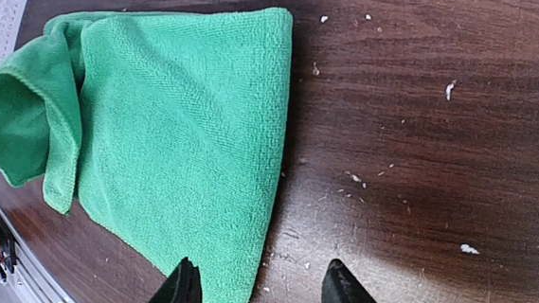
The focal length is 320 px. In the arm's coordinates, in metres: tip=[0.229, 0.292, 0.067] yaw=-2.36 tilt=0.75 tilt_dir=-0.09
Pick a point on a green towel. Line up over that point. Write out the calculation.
Green towel: at (148, 115)
Where the gripper would land: (322, 233)
Error right in the image ≈ -0.095 m
Error up in the image ≈ 0.060 m
Image right, in the arm's axes = (cos(yaw), sin(yaw)) = (cos(-2.36), sin(-2.36)) = (-0.710, -0.704)
Image up, in the arm's axes = (-sin(yaw), cos(yaw)) = (0.704, -0.710)
Move = error right × image right + error up × image up = -0.095 × (-0.710, -0.704) + 0.060 × (0.704, -0.710) = (0.110, 0.024) m
Goal = tip + move = (0.229, 0.292) + (0.110, 0.024) = (0.339, 0.316) m
Length of the move = √(0.110² + 0.024²) = 0.113 m
Lined up already (within 0.02 m)? 0.113 ≥ 0.02, so no
